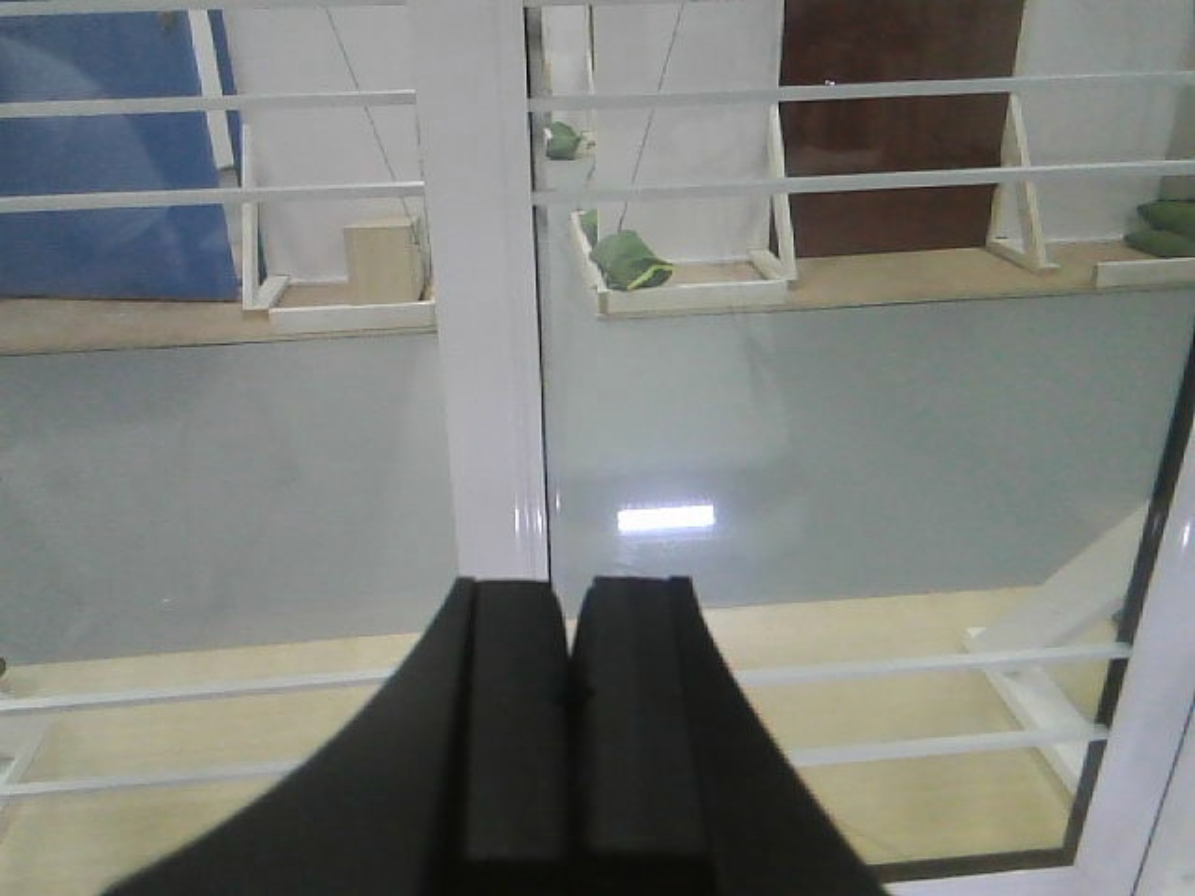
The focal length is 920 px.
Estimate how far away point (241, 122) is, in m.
0.665
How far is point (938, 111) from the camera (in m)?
0.687
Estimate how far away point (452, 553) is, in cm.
83.3
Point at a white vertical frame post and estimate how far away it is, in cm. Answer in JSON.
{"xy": [471, 55], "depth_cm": 62.7}
